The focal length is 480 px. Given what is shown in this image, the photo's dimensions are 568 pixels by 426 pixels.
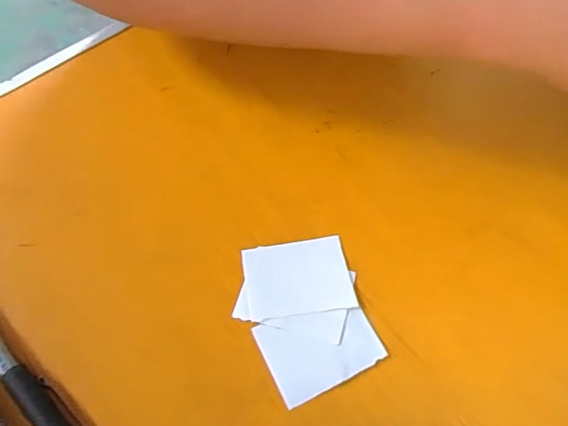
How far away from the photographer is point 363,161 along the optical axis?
0.274 m

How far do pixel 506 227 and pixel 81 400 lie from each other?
22.4 centimetres

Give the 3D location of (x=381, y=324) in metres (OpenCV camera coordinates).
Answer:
(0.046, 0.053, 0.232)

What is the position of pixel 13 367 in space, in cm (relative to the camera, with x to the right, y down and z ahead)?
(-11.7, 6.7, 20.2)

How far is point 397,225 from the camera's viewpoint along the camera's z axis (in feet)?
0.841

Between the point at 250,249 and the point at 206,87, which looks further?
the point at 206,87

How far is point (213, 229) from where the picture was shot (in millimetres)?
252

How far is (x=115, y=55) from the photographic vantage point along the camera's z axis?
11.66 inches

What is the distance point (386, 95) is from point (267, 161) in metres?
0.086

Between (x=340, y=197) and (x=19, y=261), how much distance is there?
16.8cm

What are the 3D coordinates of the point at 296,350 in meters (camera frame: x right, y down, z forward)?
(0.006, 0.064, 0.223)

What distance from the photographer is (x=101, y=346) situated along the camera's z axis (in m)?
0.220

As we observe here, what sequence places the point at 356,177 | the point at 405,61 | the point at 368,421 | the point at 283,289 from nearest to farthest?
the point at 368,421, the point at 283,289, the point at 356,177, the point at 405,61

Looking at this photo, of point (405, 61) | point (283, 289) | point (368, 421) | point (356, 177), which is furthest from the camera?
point (405, 61)

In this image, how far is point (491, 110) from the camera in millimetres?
296

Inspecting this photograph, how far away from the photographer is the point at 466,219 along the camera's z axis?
0.850 feet

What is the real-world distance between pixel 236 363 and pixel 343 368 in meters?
0.049

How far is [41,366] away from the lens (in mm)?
208

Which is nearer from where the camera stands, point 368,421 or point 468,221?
point 368,421

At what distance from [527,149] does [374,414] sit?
0.173 m

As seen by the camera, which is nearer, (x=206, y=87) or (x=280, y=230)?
(x=280, y=230)

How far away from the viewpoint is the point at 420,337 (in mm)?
229

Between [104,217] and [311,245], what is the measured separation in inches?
4.39
